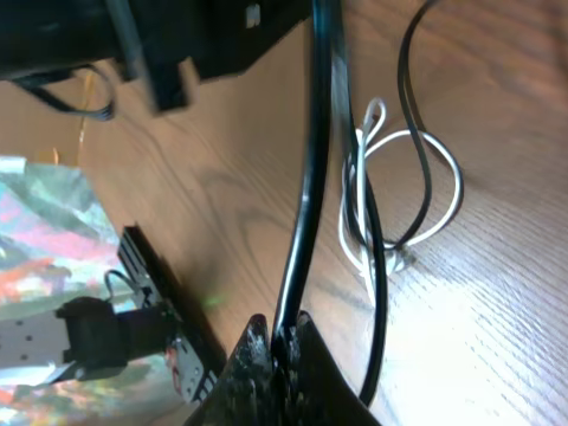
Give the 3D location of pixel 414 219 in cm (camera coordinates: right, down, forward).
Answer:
(9.8, 0.5, 29.1)

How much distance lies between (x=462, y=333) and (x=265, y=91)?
29.2 centimetres

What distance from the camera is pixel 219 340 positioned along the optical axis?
474 mm

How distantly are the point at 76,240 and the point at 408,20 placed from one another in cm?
99.4

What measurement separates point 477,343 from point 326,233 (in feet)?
0.481

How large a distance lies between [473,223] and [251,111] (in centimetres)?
26.2

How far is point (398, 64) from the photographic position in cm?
29.8

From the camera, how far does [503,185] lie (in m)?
0.247

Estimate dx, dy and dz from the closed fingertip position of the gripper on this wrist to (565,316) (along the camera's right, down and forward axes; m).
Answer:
(0.165, 0.025, 0.130)

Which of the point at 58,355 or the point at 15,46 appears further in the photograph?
the point at 58,355

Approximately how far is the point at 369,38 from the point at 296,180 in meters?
0.140

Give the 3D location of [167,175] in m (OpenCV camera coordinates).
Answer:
(-0.174, -0.056, 0.567)

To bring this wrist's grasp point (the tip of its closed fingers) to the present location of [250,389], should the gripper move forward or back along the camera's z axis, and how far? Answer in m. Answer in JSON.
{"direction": "back", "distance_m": 0.035}

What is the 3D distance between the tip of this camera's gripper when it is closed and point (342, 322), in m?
0.257

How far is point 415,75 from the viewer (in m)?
0.288

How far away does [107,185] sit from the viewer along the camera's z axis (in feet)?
2.443

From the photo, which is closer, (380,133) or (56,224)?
(380,133)

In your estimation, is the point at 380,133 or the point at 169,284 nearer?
the point at 380,133

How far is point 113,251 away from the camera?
1098mm

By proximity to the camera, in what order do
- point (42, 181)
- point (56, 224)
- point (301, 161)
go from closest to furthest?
1. point (301, 161)
2. point (42, 181)
3. point (56, 224)

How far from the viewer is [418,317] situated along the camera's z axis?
0.289 m

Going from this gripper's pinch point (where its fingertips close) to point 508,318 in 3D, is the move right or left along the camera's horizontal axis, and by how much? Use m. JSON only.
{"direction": "right", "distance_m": 0.145}

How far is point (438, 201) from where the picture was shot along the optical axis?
27.7 centimetres

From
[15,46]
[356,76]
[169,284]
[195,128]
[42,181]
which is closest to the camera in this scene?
[15,46]

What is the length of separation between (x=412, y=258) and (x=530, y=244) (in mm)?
78

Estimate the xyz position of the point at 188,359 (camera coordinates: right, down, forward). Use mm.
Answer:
(-118, 181, 471)

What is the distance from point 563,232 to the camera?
225 millimetres
